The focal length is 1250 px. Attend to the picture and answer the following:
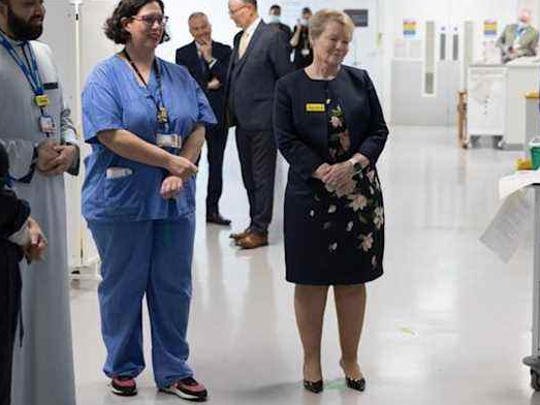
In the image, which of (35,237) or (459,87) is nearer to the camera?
(35,237)

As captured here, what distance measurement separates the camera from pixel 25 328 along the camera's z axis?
4.07 meters

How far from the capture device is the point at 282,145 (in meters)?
4.69

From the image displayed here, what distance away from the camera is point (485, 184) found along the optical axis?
37.4ft

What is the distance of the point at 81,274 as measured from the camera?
7.06 meters

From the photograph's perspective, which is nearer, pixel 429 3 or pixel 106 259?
pixel 106 259

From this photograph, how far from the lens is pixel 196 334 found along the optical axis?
5.83 m

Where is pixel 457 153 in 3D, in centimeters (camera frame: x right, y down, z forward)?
(219, -57, 1453)

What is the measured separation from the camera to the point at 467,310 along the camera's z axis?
629 centimetres

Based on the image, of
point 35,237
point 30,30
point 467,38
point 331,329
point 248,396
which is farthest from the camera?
point 467,38

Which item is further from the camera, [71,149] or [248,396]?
[248,396]

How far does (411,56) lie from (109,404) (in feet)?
51.3

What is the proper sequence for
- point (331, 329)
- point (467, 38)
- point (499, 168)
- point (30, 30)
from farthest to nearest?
point (467, 38)
point (499, 168)
point (331, 329)
point (30, 30)

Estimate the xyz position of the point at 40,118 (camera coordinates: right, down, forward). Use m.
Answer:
(-0.73, -0.27, 3.99)

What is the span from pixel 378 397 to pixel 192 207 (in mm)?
1021

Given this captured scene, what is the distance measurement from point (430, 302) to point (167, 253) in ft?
7.21

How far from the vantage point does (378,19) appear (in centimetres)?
1971

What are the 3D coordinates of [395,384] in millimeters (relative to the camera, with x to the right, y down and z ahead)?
(502, 726, 4950)

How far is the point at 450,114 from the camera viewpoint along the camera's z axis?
1954 centimetres

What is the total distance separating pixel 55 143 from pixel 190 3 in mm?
16768

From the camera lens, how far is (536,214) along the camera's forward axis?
189 inches

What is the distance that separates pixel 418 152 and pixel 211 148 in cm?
611

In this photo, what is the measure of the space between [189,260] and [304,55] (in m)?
6.88
